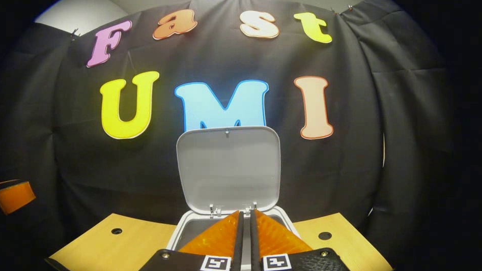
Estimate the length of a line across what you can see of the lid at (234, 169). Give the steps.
True span ≈ 18.8 cm
Opposite edges: (179, 173), (280, 166)
Apparent span = sqrt((280 - 179)^2 + (173 - 166)^2) = 101 px
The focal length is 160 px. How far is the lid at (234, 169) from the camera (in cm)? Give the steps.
Distance = focal length * true span / apparent span = 160 * 18.8 / 101 = 29.8 cm
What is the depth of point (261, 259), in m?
0.061
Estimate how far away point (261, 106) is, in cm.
57.8
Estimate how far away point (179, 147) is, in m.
0.272
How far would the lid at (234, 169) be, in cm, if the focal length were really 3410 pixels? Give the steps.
Distance = focal length * true span / apparent span = 3410 * 18.8 / 101 = 634.7 cm
